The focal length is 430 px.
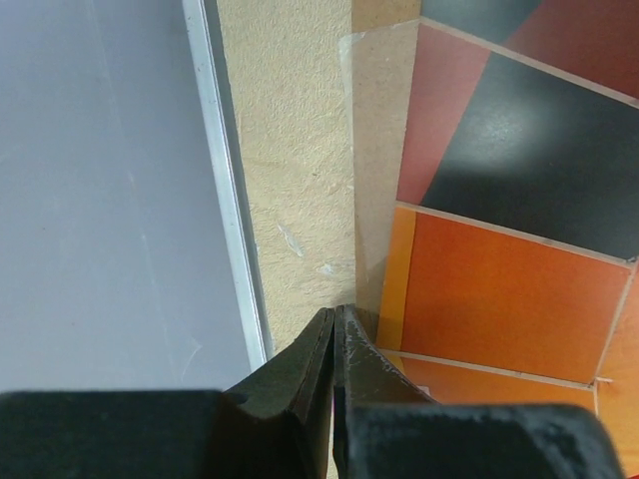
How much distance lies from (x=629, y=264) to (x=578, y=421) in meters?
0.096

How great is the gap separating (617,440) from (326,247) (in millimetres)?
108

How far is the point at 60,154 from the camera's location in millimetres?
151

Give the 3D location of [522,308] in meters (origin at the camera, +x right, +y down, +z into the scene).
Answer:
(0.059, 0.020, 0.119)

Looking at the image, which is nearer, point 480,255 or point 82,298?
point 480,255

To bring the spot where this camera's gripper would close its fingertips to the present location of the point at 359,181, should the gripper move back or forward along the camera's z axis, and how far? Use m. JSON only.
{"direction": "back", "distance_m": 0.021}

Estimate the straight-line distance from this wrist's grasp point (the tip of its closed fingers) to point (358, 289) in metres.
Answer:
0.014

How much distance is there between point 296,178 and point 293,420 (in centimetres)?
9.7

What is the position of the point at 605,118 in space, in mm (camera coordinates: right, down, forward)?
(67, -29, 94)

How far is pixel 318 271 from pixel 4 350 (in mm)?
100

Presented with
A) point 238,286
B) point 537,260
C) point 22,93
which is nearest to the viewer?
point 537,260

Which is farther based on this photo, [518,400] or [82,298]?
[82,298]

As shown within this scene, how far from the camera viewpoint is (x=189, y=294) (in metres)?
0.189

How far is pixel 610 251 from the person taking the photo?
0.105 metres

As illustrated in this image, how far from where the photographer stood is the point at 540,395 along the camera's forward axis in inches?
4.94

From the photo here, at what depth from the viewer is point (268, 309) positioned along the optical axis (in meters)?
0.163

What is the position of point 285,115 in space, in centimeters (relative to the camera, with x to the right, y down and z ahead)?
(-1.0, -3.9, 13.6)

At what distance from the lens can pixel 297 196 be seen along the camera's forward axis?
14.3 centimetres

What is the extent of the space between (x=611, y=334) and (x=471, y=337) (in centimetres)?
3.8

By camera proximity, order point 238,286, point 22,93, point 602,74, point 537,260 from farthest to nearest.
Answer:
point 238,286 > point 22,93 > point 537,260 > point 602,74

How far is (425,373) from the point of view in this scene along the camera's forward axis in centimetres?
13.9

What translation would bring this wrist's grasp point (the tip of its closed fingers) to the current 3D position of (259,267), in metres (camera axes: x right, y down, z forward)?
(-0.028, -0.016, 0.012)

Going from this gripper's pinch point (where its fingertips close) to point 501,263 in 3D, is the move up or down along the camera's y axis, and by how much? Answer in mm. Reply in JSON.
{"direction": "up", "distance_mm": 19}

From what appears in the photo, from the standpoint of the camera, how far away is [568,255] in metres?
0.109

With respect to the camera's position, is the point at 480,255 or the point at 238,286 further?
the point at 238,286

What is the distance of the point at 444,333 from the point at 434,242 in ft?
0.100

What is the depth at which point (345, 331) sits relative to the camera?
0.387 ft
